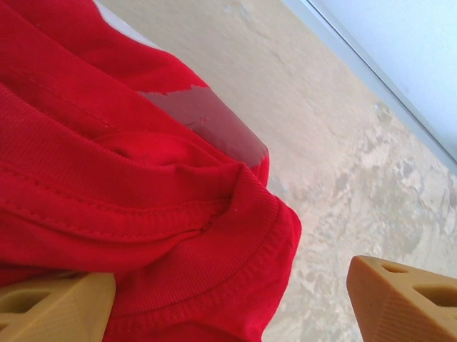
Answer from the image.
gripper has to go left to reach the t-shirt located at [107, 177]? Yes.
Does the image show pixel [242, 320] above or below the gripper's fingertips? Below.
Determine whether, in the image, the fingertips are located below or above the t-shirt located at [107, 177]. Below.
